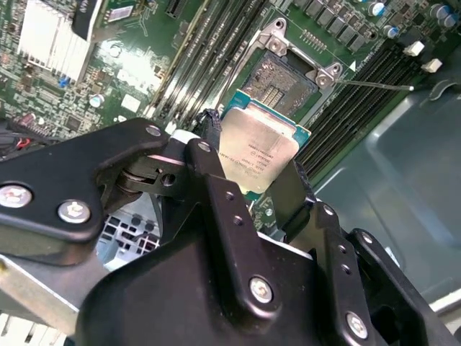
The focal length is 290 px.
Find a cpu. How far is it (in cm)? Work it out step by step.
Pixel: (261, 148)
Edge pixels: (221, 127), (285, 165)
Apparent size = sqrt((285 - 221)**2 + (165 - 127)**2) = 74 px
Physical size ~ 4.1 cm
Distance = focal length * physical size / apparent size = 290 * 4.1 / 74 = 16.1 cm
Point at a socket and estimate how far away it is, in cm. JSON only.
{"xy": [282, 81], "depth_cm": 22.5}
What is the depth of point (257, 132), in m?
0.146
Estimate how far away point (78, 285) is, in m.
0.061
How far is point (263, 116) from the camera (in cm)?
14.6
